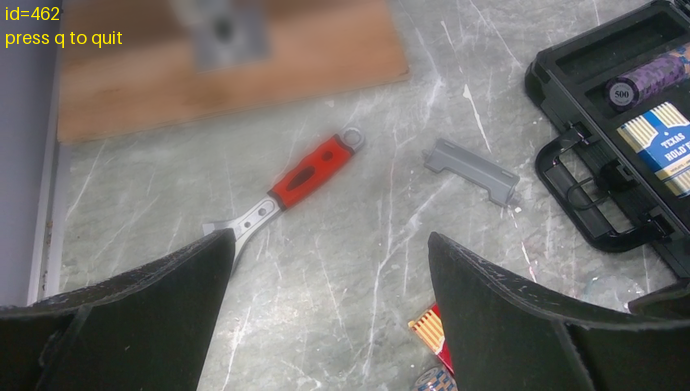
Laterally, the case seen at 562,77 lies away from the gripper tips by 25.4 cm right.
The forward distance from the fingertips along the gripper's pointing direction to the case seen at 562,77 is 28.1 cm.
